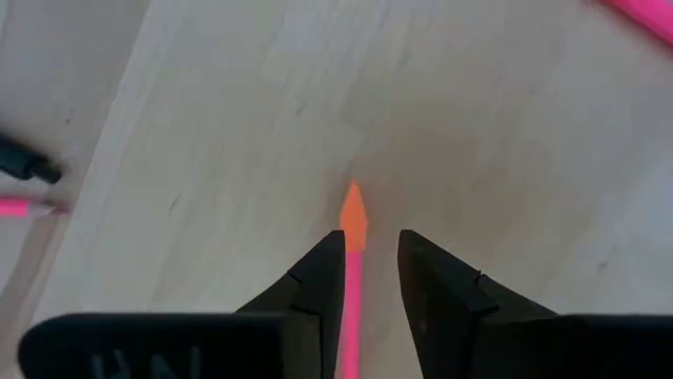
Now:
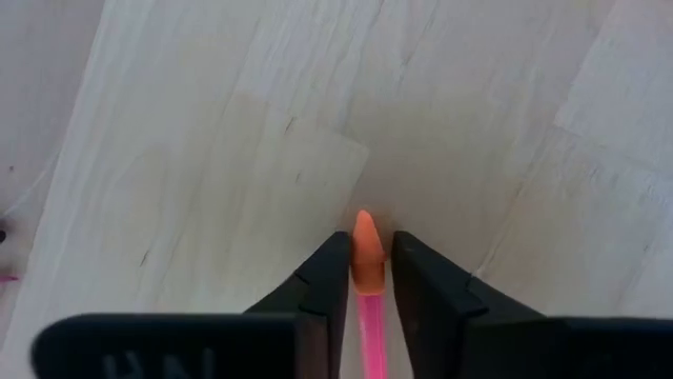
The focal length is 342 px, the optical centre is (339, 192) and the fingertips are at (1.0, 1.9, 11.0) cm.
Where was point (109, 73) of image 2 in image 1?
[154, 52]
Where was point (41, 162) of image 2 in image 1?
[93, 117]
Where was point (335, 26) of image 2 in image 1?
[349, 22]
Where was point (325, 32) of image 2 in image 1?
[340, 26]
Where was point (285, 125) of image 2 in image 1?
[298, 107]
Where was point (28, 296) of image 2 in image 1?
[76, 226]
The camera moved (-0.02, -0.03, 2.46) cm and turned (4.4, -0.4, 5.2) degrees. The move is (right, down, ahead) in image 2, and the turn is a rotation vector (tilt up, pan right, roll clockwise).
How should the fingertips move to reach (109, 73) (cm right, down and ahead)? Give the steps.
Same point in image 1: (154, 52)
Lens distortion: small
With the camera's turn undone = (154, 52) rotated by (-4.4, 0.4, -5.2) degrees = (151, 99)
Parallax in x = 151 - 109 = 42 px
Pixels from centre = 151 - 339 = -188 px
Depth = (focal length * move right - pixels from centre * move ahead) / parallax = (342 * (-0.02) - (-188) * 2.46) / 42 = (-6.84 - (-462.48)) / 42 = 455.64 / 42 = 10.8 cm
Right of the camera = (x - centre x) * depth / focal length = (109 - 339) * 10.8 / 342 = -7.3 cm
Down from the camera = (y - centre y) * depth / focal length = (73 - 192) * 10.8 / 342 = -3.8 cm
Offset = (right, down, depth) - fingertips = (-7.3, -3.8, 10.8) - (1.0, 1.9, 11.0) = (-8.3, -5.7, -0.2) cm
Would closing now pinch that exact spot? no
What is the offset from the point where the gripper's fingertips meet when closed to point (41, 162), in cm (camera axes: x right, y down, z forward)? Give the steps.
Same point in image 1: (93, 117)
Lens distortion: small
With the camera's turn undone = (93, 117) rotated by (-4.4, 0.4, -5.2) degrees = (95, 166)
Parallax in x = 95 - 41 = 54 px
Pixels from centre = 95 - 339 = -244 px
Depth = (focal length * move right - pixels from centre * move ahead) / parallax = (342 * (-0.02) - (-244) * 2.46) / 54 = (-6.84 - (-600.24)) / 54 = 593.4 / 54 = 11.0 cm
Right of the camera = (x - centre x) * depth / focal length = (41 - 339) * 11.0 / 342 = -9.6 cm
Down from the camera = (y - centre y) * depth / focal length = (162 - 192) * 11.0 / 342 = -1.0 cm
Offset = (right, down, depth) - fingertips = (-9.6, -1.0, 11.0) - (1.0, 1.9, 11.0) = (-10.6, -2.9, 0.0) cm
Would closing now pinch that exact spot? no
